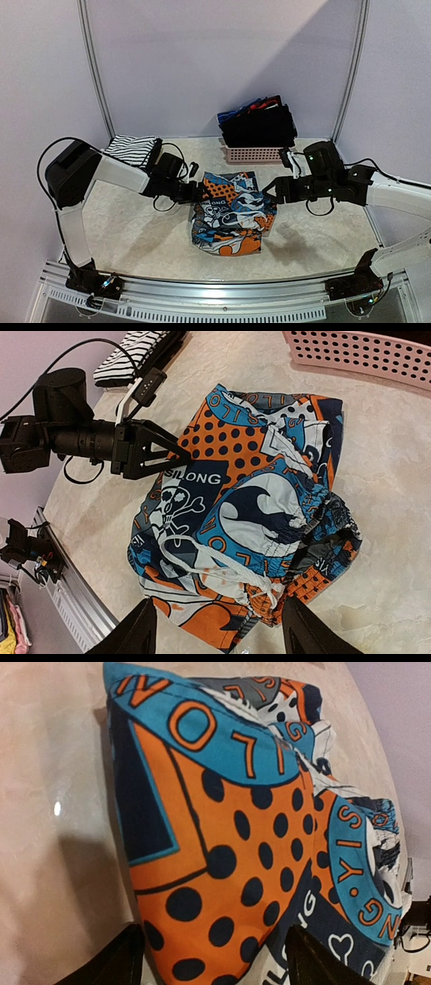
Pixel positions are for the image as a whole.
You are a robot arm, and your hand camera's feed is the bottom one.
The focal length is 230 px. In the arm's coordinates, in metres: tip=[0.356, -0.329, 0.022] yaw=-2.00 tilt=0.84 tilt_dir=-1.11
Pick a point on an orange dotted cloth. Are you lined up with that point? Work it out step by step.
Orange dotted cloth: at (230, 865)
Going straight down, the gripper lands at: (214, 938)
Error right in the picture ≈ -0.006 m, after correcting for the viewing angle (in raw pixels, the point is right of the landing spot)
Error up in the picture ≈ 0.034 m
Picture right, in the arm's axes = (cos(yaw), sin(yaw)) = (cos(-2.00), sin(-2.00)) = (-0.416, -0.909)
Picture up, in the arm's axes = (-sin(yaw), cos(yaw)) = (0.909, -0.416)
Move = error right × picture right + error up × picture up = -0.006 × (-0.416, -0.909) + 0.034 × (0.909, -0.416) = (0.033, -0.009) m
New position = tip + move = (0.356, -0.329) + (0.033, -0.009) = (0.389, -0.338) m
Distance to move = √(0.033² + (-0.009)²) = 0.034 m
Lined up (within 0.02 m)? 0.034 ≥ 0.02, so no
